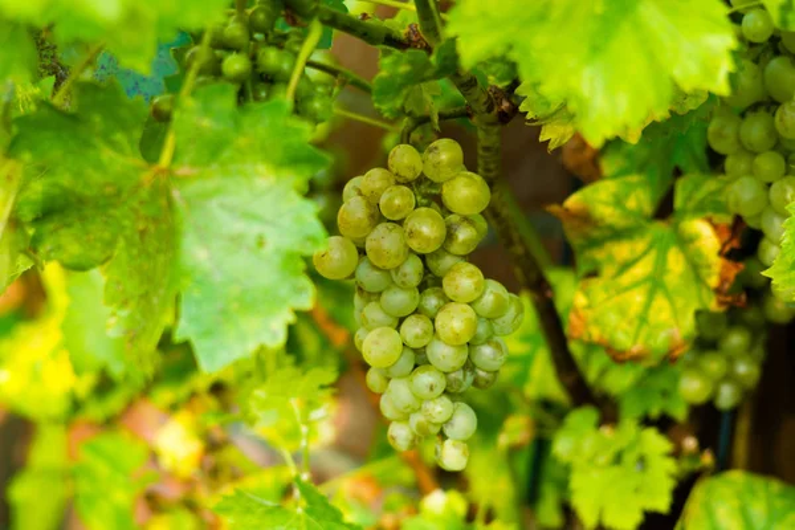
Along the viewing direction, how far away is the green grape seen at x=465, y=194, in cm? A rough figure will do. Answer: I'd estimate 40 cm.
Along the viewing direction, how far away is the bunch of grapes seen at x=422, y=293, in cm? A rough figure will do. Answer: I'd estimate 43 cm.
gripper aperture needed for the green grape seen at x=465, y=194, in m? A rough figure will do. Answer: Looks like 0.02 m.
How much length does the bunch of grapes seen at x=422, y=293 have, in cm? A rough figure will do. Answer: Around 12 cm long.
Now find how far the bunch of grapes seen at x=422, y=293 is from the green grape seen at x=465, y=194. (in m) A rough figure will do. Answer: They're about 0.05 m apart.
